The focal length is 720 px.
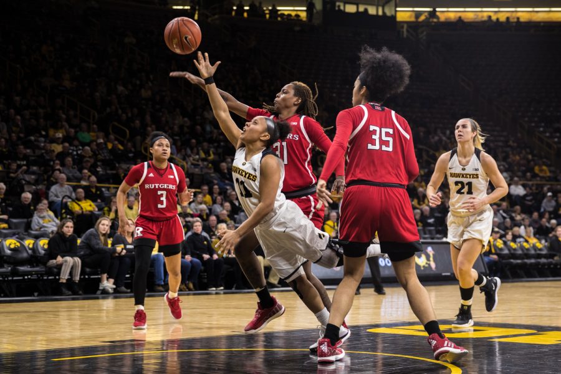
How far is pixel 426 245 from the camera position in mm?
15023

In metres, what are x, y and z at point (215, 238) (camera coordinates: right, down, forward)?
(-1.18, 0.94, 13.15)

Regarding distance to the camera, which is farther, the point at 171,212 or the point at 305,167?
the point at 171,212

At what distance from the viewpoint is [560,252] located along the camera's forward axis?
1795 centimetres

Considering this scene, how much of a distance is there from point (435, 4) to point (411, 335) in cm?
3162

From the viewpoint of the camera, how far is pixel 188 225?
1298 cm

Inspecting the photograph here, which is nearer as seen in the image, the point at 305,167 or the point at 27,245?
the point at 305,167

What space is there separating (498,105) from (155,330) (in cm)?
2473

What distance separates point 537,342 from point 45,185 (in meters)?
10.4

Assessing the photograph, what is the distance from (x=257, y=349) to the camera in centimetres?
517

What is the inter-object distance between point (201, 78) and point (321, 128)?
1.02 metres

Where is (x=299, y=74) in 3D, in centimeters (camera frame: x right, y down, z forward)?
(72, -428, 2742)

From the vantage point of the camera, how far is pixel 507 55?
3212cm

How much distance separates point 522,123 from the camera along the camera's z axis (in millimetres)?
27812

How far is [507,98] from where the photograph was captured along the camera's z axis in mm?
29516

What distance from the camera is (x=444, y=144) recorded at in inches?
976

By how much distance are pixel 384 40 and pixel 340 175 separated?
27797mm

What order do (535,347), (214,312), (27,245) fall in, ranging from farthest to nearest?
(27,245) > (214,312) > (535,347)

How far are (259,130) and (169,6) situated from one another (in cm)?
2567

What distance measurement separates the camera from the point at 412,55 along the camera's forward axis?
101 feet

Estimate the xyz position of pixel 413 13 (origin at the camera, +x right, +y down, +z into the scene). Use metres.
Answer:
(6.51, -8.49, 35.25)

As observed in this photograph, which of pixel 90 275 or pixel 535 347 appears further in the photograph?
pixel 90 275

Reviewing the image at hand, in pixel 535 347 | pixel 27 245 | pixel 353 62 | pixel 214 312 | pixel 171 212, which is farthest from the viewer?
pixel 353 62
